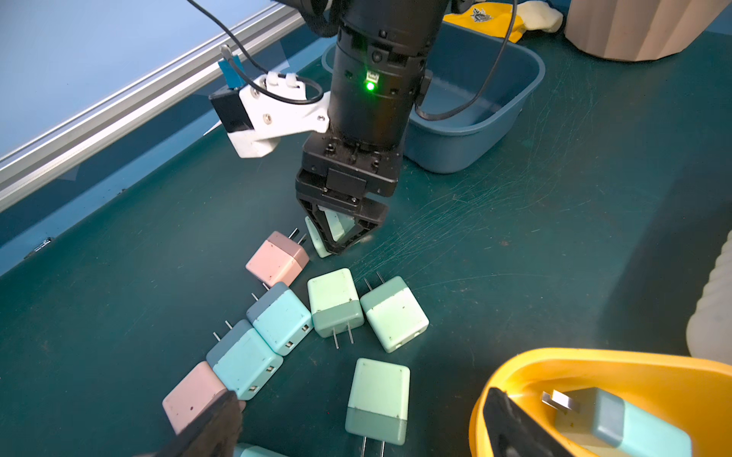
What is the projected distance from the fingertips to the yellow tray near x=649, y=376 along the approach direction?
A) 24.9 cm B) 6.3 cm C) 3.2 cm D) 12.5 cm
C
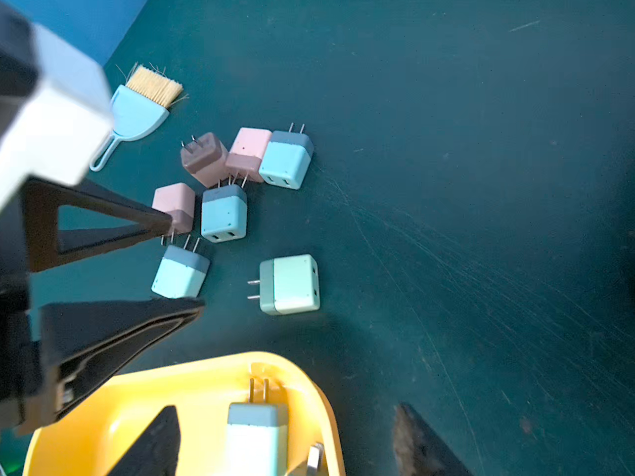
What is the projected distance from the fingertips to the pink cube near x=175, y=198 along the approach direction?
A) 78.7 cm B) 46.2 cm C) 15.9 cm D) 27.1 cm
D
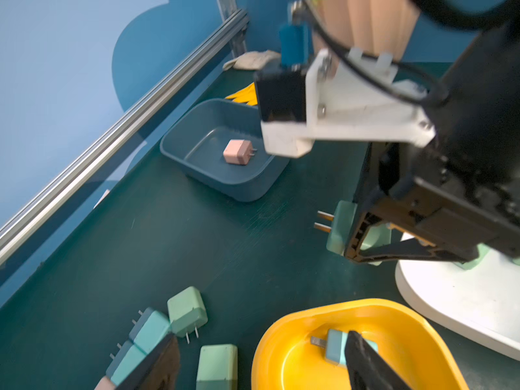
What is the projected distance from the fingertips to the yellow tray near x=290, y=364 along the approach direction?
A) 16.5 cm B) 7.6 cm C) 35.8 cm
B
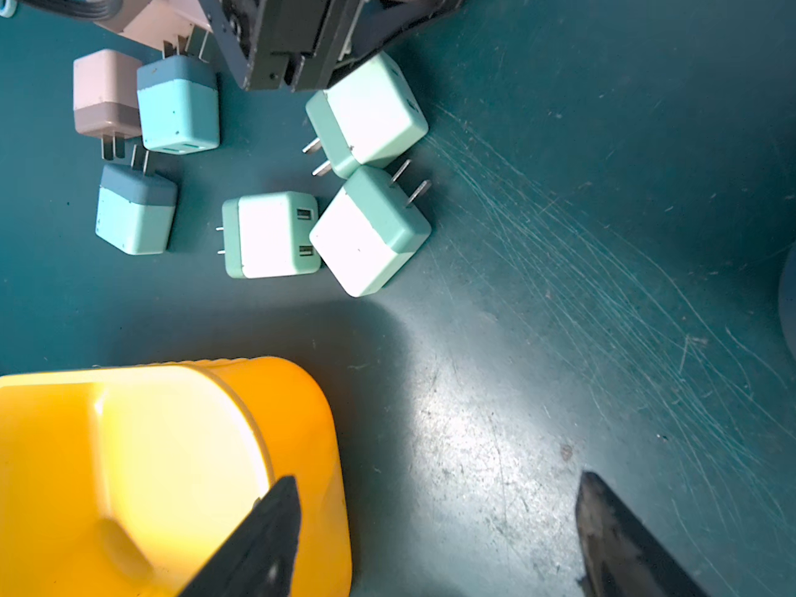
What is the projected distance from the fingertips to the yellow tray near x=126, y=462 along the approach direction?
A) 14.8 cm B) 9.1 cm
A
